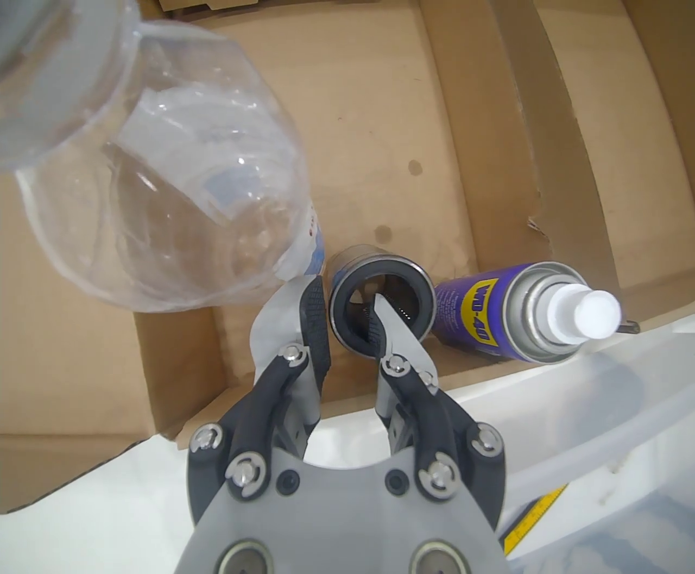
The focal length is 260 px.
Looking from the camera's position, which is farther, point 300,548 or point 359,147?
point 359,147

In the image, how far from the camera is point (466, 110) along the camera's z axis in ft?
0.574

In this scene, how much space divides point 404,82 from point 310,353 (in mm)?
222

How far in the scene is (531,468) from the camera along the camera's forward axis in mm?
104

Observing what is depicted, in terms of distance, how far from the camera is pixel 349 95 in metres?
0.194

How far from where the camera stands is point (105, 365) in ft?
0.402

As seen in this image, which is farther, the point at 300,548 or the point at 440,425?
the point at 440,425

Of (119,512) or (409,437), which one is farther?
(119,512)

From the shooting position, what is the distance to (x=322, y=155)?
19.2cm

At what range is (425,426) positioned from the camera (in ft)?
0.235

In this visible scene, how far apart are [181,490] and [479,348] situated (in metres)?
0.228

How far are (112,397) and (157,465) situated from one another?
0.318ft

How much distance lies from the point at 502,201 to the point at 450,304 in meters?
0.075

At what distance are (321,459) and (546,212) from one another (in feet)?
0.703

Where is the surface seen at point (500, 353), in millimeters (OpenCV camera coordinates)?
(75, 26, 120)

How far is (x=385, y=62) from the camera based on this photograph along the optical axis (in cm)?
19.6

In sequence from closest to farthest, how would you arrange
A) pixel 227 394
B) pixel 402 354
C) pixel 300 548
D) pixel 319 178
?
pixel 300 548 → pixel 402 354 → pixel 227 394 → pixel 319 178

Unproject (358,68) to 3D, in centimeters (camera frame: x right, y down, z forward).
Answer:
(1.3, -17.9, 19.4)

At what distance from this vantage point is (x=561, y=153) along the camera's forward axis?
0.505 ft

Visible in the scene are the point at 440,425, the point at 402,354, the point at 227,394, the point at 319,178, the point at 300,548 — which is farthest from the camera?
the point at 319,178

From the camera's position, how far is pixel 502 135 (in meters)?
0.151

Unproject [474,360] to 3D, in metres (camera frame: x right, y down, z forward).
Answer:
(0.074, 0.034, 0.143)

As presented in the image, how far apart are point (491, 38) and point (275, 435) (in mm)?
231
